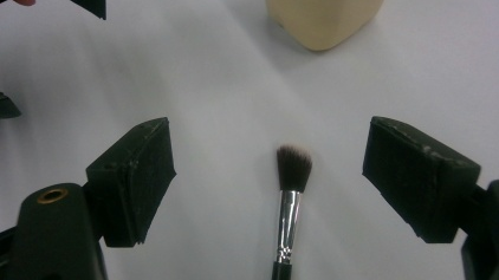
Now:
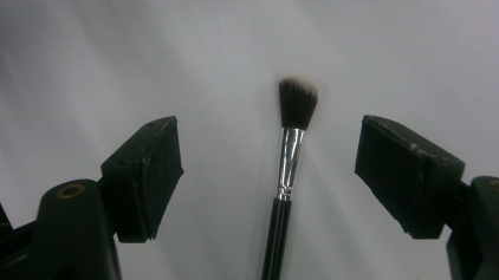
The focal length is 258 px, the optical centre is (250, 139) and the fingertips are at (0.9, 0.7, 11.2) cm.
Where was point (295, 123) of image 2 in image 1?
[292, 185]
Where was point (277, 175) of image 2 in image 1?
[276, 237]
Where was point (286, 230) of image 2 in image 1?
out of view
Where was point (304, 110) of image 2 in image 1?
[300, 173]
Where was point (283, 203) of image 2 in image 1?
[283, 267]
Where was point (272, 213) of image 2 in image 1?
[272, 277]
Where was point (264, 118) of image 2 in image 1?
[263, 182]
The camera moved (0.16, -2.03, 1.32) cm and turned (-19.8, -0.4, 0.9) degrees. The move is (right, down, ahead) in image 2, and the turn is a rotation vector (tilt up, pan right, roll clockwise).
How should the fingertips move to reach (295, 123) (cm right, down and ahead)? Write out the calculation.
Same point in image 1: (292, 185)
Lens distortion: small
Without the rotation = (292, 185) rotated by (19.8, 0.4, -0.9) degrees = (294, 94)
Shift in y = 94 − 123 = -29 px
Pixels from centre = 94 − 139 = -45 px
Depth = (focal length × move down − pixels from centre × move ahead) / shift = (258 × (-2.03) − (-45) × 1.32) / (-29) = (-523.74 − (-59.4)) / (-29) = -464.34 / (-29) = 16.0 cm
Right of the camera = (x − centre x) × depth / focal length = (295 − 250) × 16.0 / 258 = 2.8 cm
Down from the camera = (y − centre y) × depth / focal length = (123 − 139) × 16.0 / 258 = -1.0 cm
From the fingertips = (right, down, depth) − fingertips = (2.8, -1.0, 16.0) − (0.9, 0.7, 11.2) = (1.9, -1.7, 4.8) cm
Is that point where the fingertips would close? no
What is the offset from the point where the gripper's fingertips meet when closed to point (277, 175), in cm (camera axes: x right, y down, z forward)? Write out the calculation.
Same point in image 1: (276, 237)
Lens distortion: small
Without the rotation = (276, 237) rotated by (19.8, 0.4, -0.9) degrees = (277, 143)
Shift in y = 143 − 175 = -32 px
Pixels from centre = 143 − 139 = 4 px
Depth = (focal length × move down − pixels from centre × move ahead) / shift = (258 × (-2.03) − 4 × 1.32) / (-32) = (-523.74 − 5.28) / (-32) = -529.02 / (-32) = 16.5 cm
Right of the camera = (x − centre x) × depth / focal length = (277 − 250) × 16.5 / 258 = 1.7 cm
Down from the camera = (y − centre y) × depth / focal length = (175 − 139) × 16.5 / 258 = 2.3 cm
From the fingertips = (right, down, depth) − fingertips = (1.7, 2.3, 16.5) − (0.9, 0.7, 11.2) = (0.8, 1.6, 5.3) cm
Is that point where the fingertips would close? no
